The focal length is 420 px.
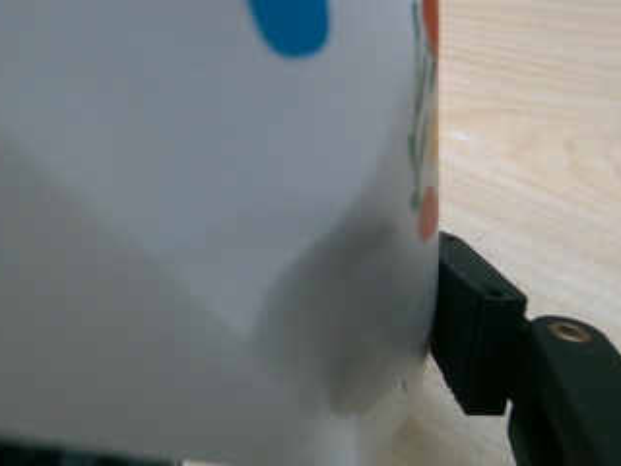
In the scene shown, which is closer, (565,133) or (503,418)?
(503,418)

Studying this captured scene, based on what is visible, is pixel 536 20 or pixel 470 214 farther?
pixel 536 20

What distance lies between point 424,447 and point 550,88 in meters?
0.161

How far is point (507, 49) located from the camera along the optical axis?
21.2 centimetres

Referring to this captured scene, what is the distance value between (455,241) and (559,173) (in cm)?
9.0

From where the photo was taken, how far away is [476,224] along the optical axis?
157 millimetres

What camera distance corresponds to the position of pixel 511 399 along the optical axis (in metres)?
0.078

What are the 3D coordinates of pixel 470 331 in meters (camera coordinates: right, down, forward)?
(0.029, 0.018, 0.079)

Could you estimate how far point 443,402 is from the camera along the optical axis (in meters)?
0.124

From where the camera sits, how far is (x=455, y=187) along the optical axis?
16.9 cm

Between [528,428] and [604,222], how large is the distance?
0.105m

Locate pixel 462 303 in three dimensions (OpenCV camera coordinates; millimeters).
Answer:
(29, 13, 82)

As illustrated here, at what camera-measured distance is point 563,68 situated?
0.195 m

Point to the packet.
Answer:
(150,195)

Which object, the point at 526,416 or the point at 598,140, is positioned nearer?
the point at 526,416

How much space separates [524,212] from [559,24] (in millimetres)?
123

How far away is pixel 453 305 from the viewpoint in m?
0.085

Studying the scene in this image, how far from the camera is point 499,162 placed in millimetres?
172
